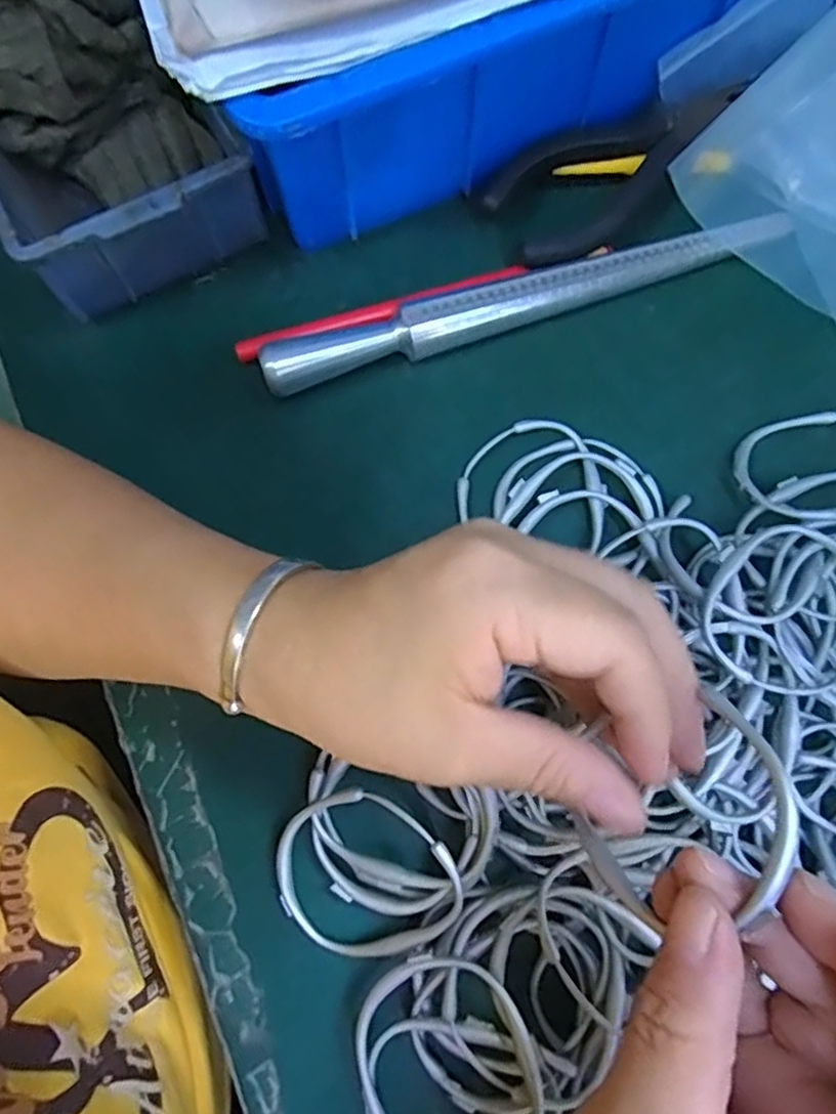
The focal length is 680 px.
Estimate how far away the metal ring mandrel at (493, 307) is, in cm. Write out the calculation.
Edge pixels: (265, 375), (788, 221)
Actual span ≈ 23.1 cm
Apparent span = √((788 − 265)² + (375 − 221)²) = 545 px
Distance from the camera = focal length × actual span / apparent span = 680 × 23.1 / 545 = 28.8 cm
